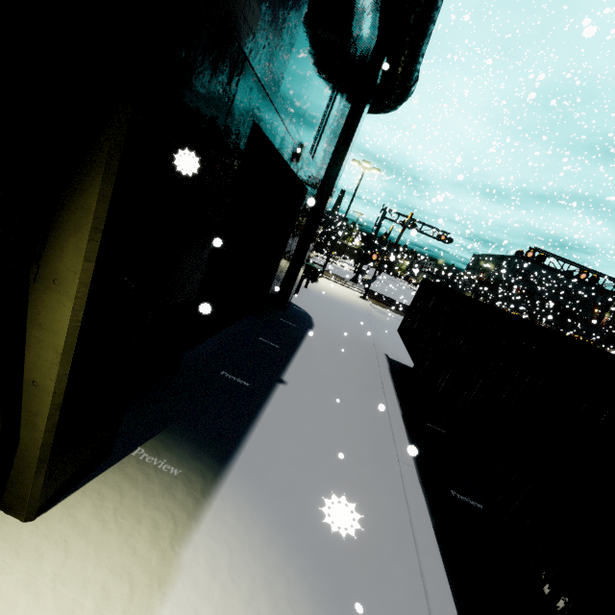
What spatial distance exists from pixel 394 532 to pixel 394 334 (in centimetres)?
1436

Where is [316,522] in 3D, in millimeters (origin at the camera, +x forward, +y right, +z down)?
(3883, 115, 2712)

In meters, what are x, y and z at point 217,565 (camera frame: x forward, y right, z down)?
(3.00, -0.88, 2.52)

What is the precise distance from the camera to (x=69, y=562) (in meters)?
2.59

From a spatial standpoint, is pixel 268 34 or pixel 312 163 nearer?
pixel 268 34

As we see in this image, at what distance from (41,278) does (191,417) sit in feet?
10.4

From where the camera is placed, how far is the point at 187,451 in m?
4.13

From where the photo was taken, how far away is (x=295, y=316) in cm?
1238

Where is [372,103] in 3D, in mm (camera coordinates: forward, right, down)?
(11430, 2411, -7590)

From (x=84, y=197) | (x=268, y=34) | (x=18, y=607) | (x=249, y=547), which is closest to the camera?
(x=84, y=197)

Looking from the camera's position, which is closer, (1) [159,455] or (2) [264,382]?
(1) [159,455]

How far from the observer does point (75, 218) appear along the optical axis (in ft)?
6.93

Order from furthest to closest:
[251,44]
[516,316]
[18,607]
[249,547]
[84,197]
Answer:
[516,316] → [251,44] → [249,547] → [18,607] → [84,197]

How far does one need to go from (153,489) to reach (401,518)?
3436 millimetres

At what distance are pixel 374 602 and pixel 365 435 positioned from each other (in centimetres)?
303

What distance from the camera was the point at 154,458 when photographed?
3822mm

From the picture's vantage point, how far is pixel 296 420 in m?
5.76

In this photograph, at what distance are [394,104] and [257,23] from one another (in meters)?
8.49

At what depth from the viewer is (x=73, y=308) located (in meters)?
2.25

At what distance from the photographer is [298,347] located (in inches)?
368

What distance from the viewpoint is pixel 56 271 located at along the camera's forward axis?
2.21 metres

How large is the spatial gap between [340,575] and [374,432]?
3232mm

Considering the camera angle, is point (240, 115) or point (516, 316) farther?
point (516, 316)
